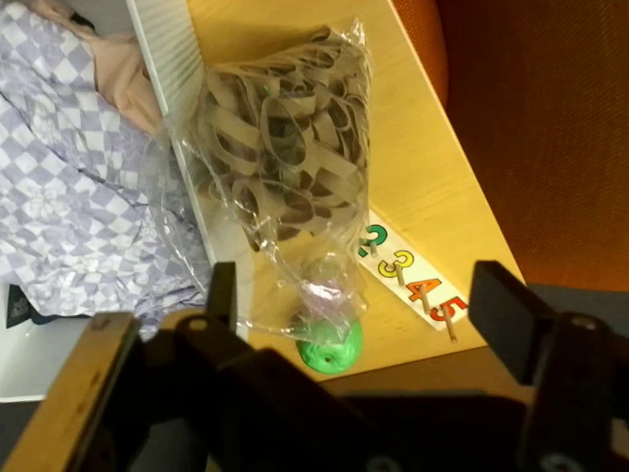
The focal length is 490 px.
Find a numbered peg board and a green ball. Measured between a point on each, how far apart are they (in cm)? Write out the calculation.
Numbered peg board: at (396, 251), depth ≈ 54.0 cm
Green ball: at (328, 357), depth ≈ 55.1 cm
Difference in the image plane ≈ 14.1 cm
Depth difference = 55.1 - 54.0 = 1.1 cm
Total distance = √(difference in the image plane² + depth difference²) = √(14.1² + 1.1²) = 14.1 cm
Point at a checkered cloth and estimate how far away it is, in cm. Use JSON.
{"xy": [21, 148], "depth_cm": 37.6}
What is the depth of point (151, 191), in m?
0.39
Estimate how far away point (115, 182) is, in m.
0.39
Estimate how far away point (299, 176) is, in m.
0.33
